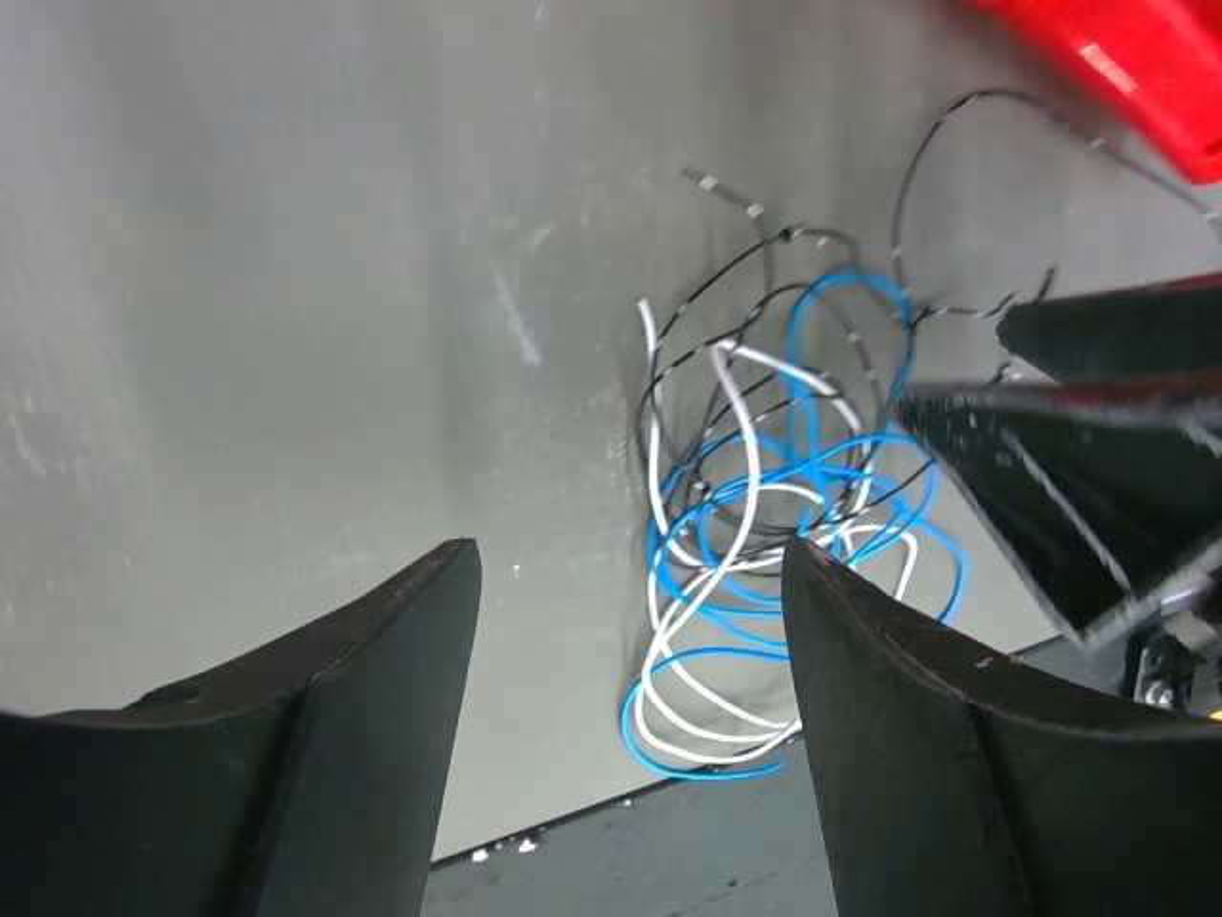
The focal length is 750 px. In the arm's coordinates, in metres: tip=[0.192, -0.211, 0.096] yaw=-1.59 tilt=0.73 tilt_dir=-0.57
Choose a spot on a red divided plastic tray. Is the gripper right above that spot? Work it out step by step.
Red divided plastic tray: at (1148, 56)
Going straight down, the gripper lands at: (515, 460)
Offset right in the image ≈ 0.185 m
Offset up in the image ≈ 0.114 m
Image right, in the arm's axes = (cos(yaw), sin(yaw)) = (cos(-1.59), sin(-1.59)) = (-0.019, -1.000)
Image up, in the arm's axes = (-sin(yaw), cos(yaw)) = (1.000, -0.019)
Move = offset right × image right + offset up × image up = 0.185 × (-0.019, -1.000) + 0.114 × (1.000, -0.019) = (0.110, -0.187) m
Goal = tip + move = (0.192, -0.211) + (0.110, -0.187) = (0.302, -0.398) m
Length of the move = √(0.110² + (-0.187)²) = 0.217 m
Lined up (within 0.02 m)? 0.217 ≥ 0.02, so no
